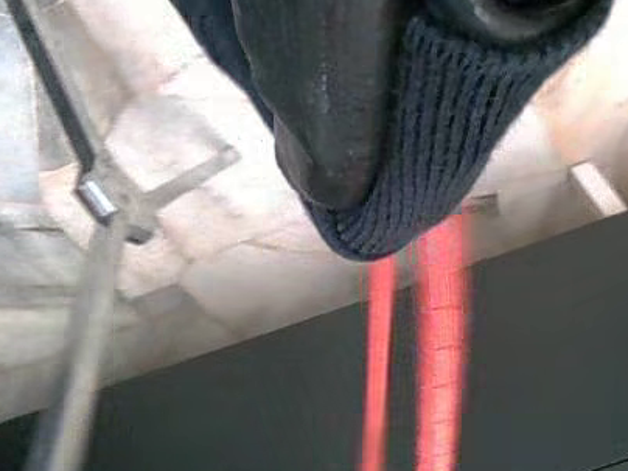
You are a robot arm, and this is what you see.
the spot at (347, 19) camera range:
6 centimeters
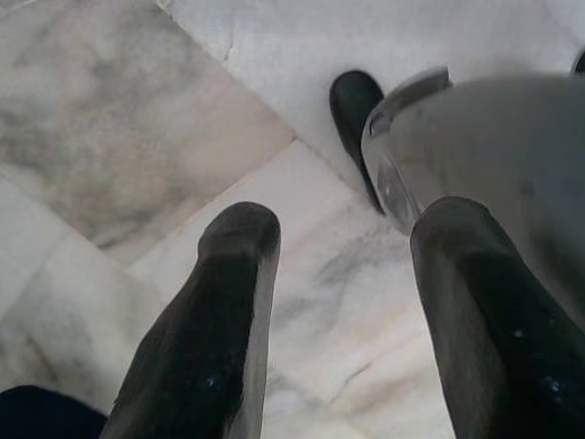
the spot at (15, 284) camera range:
65 centimeters
